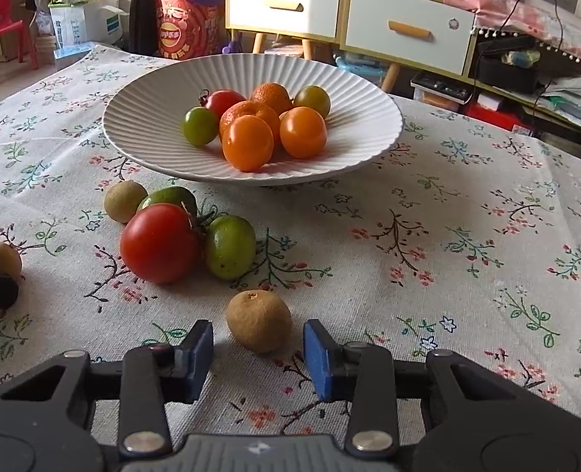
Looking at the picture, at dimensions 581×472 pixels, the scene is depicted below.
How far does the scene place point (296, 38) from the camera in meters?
1.123

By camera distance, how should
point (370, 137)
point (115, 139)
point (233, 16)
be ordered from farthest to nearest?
point (233, 16), point (370, 137), point (115, 139)

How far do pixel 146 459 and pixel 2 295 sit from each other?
160 mm

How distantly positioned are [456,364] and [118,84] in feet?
1.396

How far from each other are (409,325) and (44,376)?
0.157 m

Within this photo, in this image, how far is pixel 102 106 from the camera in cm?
33.1

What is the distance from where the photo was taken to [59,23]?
4.090 ft

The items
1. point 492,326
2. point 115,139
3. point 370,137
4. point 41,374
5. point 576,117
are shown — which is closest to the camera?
point 41,374

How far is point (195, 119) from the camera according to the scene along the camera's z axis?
252mm

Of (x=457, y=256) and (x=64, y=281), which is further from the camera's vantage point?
(x=457, y=256)

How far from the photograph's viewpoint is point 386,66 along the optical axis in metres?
1.112

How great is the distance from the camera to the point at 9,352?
146mm

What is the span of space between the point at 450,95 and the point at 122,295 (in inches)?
43.90

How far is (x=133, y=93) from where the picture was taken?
27.2cm

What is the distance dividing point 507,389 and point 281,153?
8.42 inches

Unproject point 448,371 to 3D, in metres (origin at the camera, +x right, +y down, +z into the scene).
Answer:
(0.037, 0.031, 0.080)

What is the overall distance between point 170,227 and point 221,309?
46 millimetres

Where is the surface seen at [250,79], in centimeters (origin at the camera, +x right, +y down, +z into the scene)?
(-3.4, -14.1, 32.8)

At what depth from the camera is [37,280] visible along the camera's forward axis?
7.09 inches

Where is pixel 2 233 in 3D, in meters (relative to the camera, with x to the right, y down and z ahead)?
(-0.189, -0.002, 0.204)

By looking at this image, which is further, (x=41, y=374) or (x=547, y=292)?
(x=547, y=292)

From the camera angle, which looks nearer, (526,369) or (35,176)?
(526,369)

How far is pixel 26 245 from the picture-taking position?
19.8 centimetres
